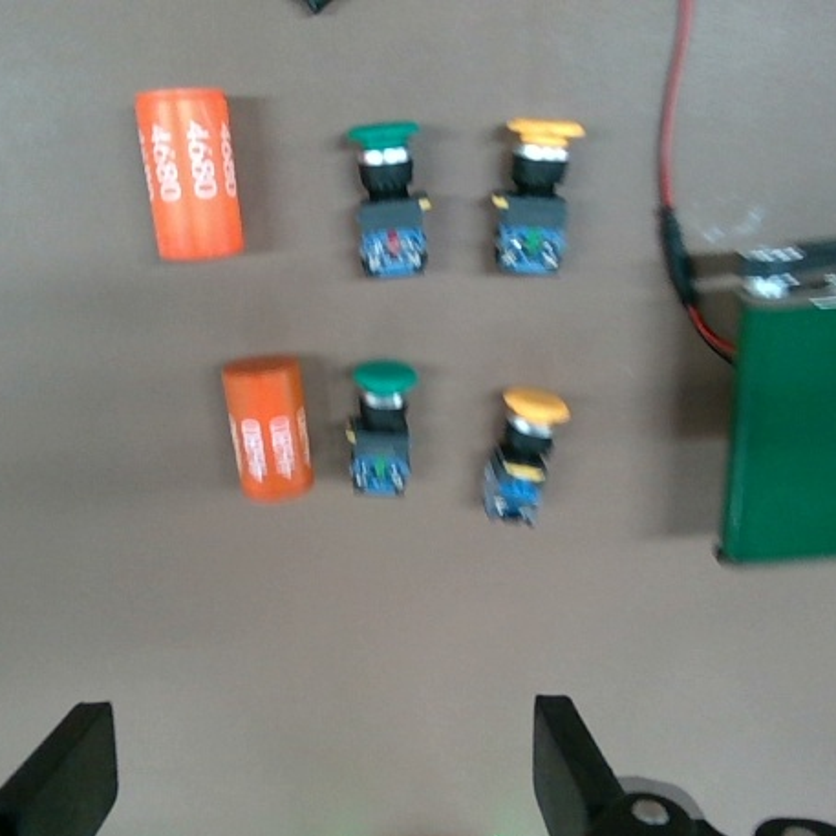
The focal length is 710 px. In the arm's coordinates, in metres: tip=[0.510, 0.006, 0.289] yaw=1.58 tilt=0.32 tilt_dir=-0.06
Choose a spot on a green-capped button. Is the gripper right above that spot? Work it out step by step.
Green-capped button: at (377, 375)
Where the gripper would land: (364, 366)
Error right in the picture ≈ 0.008 m
Error up in the picture ≈ -0.003 m
Picture right, in the arm's axes = (cos(yaw), sin(yaw)) = (cos(1.58), sin(1.58)) = (-0.009, 1.000)
Picture up, in the arm's axes = (-sin(yaw), cos(yaw)) = (-1.000, -0.009)
Move = error right · picture right + error up · picture up = 0.008 · (-0.009, 1.000) + (-0.003) · (-1.000, -0.009) = (0.003, 0.008) m
Target = tip + move = (0.510, 0.006) + (0.003, 0.008) = (0.513, 0.014) m
Length of the move = √(0.003² + 0.008²) = 0.009 m
Lined up (within 0.02 m)? 0.009 < 0.02, so yes
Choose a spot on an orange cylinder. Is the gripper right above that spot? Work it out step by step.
Orange cylinder: at (187, 147)
Where the gripper would land: (364, 366)
Error right in the picture ≈ -0.085 m
Error up in the picture ≈ 0.123 m
Picture right, in the arm's axes = (cos(yaw), sin(yaw)) = (cos(1.58), sin(1.58)) = (-0.009, 1.000)
Picture up, in the arm's axes = (-sin(yaw), cos(yaw)) = (-1.000, -0.009)
Move = error right · picture right + error up · picture up = -0.085 · (-0.009, 1.000) + 0.123 · (-1.000, -0.009) = (-0.122, -0.086) m
Target = tip + move = (0.510, 0.006) + (-0.122, -0.086) = (0.388, -0.080) m
Length of the move = √((-0.122)² + (-0.086)²) = 0.149 m
Lined up (within 0.02 m)? 0.149 ≥ 0.02, so no
